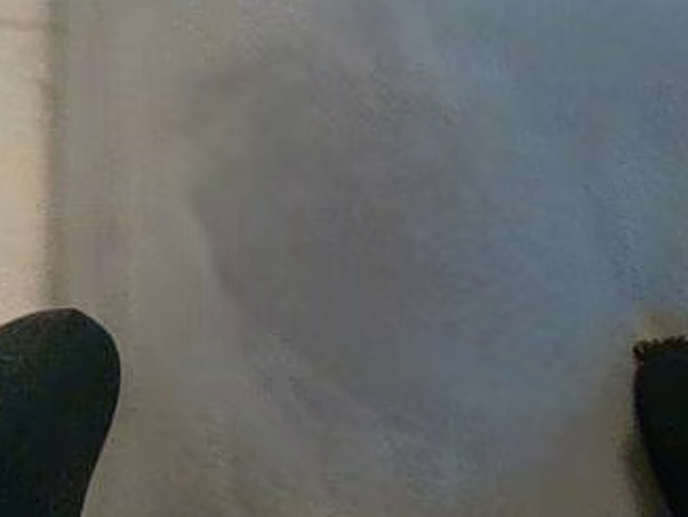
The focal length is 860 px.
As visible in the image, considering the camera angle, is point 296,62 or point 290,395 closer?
point 290,395

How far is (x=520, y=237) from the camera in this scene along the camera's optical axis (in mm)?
112

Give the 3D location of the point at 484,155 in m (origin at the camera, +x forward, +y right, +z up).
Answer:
(0.118, 0.019, 0.014)

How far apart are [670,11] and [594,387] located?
0.06 m

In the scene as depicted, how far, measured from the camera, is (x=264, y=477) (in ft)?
0.34

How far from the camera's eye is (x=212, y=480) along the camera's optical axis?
0.341 ft

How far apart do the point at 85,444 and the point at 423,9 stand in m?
0.08

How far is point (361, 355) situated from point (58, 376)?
39 millimetres

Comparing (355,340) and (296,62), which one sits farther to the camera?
(296,62)

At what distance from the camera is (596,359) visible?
103mm

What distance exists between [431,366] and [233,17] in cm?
6.6

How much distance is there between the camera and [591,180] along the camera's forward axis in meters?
0.11

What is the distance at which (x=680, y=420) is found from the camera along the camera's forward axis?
3.56 inches

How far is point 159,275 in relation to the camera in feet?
0.40

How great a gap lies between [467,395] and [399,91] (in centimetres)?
4.6

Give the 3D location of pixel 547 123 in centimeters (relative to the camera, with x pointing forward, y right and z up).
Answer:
(11.7, 2.7, 1.8)

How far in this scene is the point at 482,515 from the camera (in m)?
0.10

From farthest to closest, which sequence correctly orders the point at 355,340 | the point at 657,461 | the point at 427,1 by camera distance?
the point at 427,1
the point at 355,340
the point at 657,461

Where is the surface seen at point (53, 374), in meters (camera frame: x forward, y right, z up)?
(0.084, -0.029, -0.012)

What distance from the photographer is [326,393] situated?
108 mm

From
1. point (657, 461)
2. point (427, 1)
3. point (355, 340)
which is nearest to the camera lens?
point (657, 461)

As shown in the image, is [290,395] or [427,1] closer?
[290,395]

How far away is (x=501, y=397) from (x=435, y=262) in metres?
0.02
